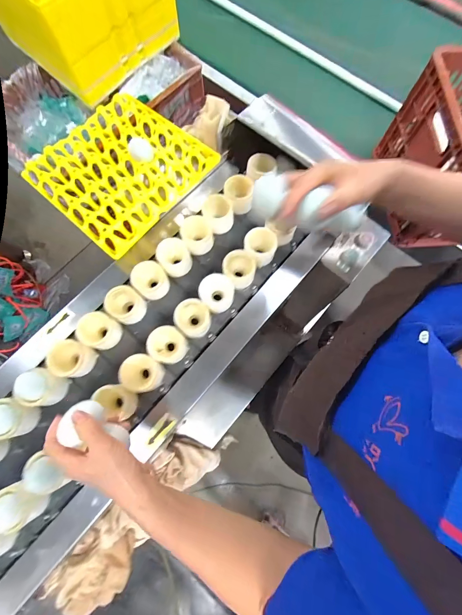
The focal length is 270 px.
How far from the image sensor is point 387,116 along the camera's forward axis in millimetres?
855

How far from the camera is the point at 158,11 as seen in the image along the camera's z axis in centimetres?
58.5

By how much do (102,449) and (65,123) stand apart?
2.439ft

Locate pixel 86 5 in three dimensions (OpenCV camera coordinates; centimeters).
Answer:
(-26.5, -55.3, 50.3)

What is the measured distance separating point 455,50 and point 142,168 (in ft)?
2.022

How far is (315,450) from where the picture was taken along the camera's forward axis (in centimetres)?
24.3

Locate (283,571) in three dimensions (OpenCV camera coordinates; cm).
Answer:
(5.7, 28.6, 29.7)

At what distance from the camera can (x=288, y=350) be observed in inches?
30.70

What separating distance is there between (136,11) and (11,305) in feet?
4.372

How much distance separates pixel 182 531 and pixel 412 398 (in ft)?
0.928

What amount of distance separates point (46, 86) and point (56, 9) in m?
0.269

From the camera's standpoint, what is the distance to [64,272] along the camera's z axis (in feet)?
5.012

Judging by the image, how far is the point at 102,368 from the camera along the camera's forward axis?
0.545 meters

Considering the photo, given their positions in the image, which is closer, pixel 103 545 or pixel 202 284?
pixel 202 284

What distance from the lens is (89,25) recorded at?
1.713ft

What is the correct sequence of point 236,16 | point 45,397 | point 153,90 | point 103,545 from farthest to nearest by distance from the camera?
1. point 236,16
2. point 153,90
3. point 103,545
4. point 45,397

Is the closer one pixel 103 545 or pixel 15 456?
pixel 15 456

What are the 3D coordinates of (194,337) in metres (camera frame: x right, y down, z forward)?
(-0.068, 0.055, 0.507)

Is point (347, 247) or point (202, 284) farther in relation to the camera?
point (347, 247)

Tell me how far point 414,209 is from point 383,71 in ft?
4.304

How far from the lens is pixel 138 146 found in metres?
0.526

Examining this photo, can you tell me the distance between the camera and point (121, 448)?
330mm

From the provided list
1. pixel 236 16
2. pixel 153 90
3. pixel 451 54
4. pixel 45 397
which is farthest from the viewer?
pixel 236 16
